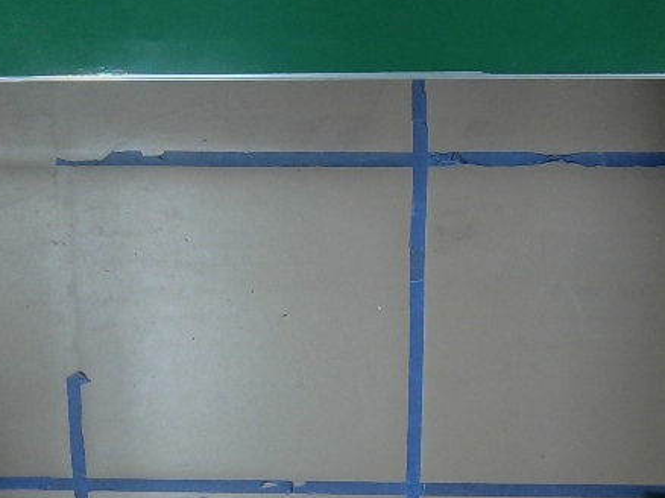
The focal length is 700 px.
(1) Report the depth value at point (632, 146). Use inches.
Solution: 18.4 inches
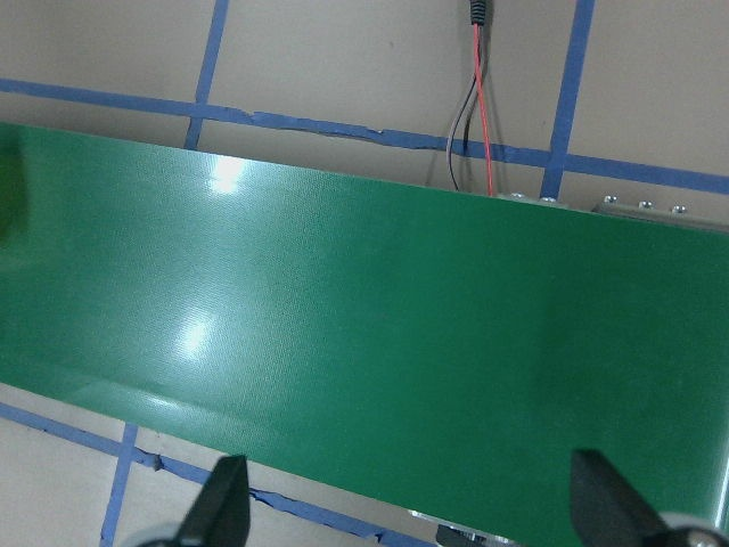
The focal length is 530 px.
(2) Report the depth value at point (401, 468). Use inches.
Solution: 9.6 inches
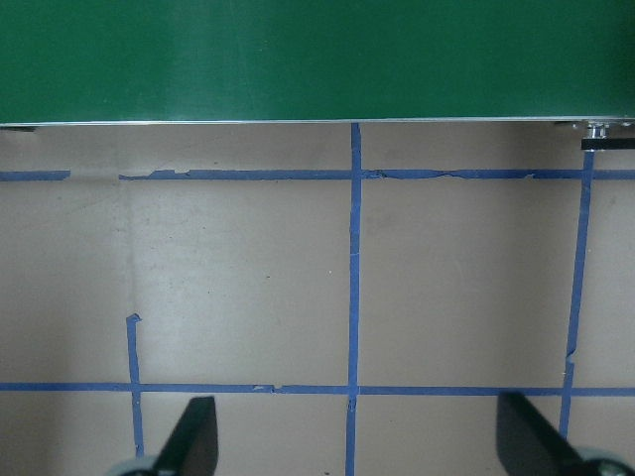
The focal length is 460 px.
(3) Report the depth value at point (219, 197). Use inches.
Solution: 19.1 inches
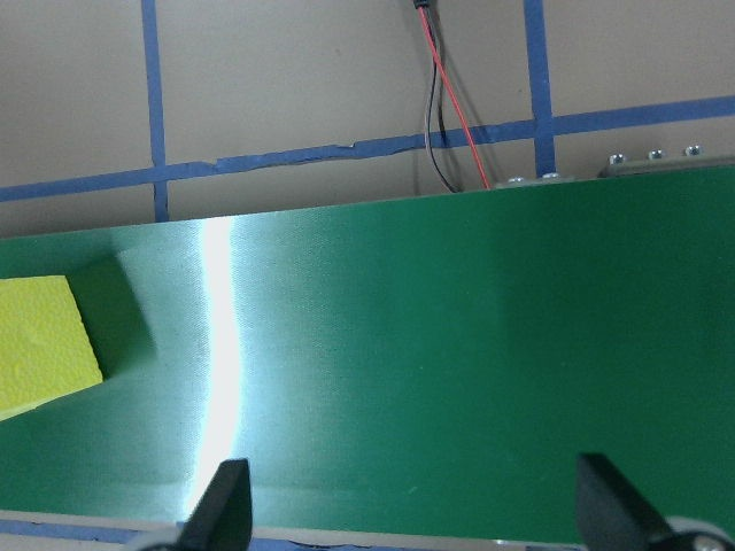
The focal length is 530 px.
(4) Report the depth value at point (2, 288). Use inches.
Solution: 9.6 inches
